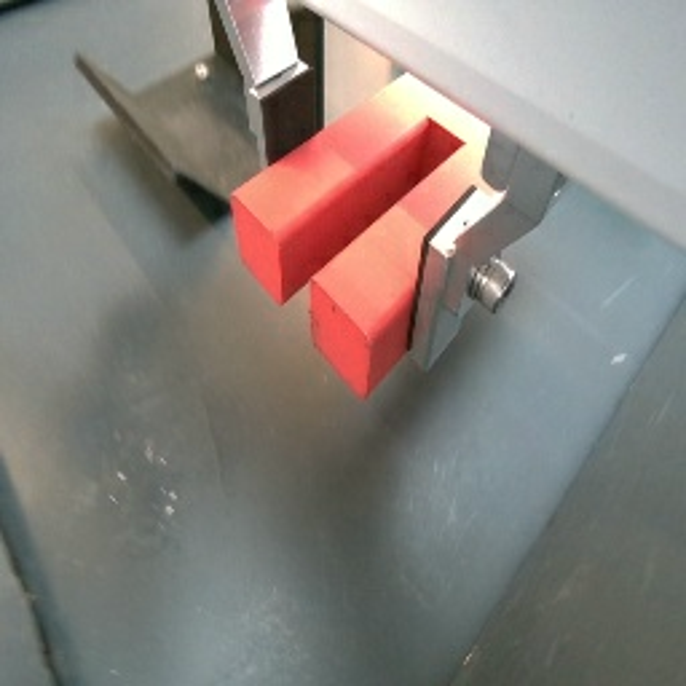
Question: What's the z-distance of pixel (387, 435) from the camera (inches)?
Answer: 7 inches.

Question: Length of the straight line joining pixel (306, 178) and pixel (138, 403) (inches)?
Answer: 4 inches.

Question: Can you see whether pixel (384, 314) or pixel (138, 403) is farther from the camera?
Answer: Pixel (138, 403).

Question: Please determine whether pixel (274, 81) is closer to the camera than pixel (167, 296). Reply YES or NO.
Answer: YES.

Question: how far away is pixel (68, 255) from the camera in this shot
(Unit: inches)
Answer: 9 inches.

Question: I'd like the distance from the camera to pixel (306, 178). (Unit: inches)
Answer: 6 inches.

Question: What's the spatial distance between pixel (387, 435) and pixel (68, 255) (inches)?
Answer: 8 inches.

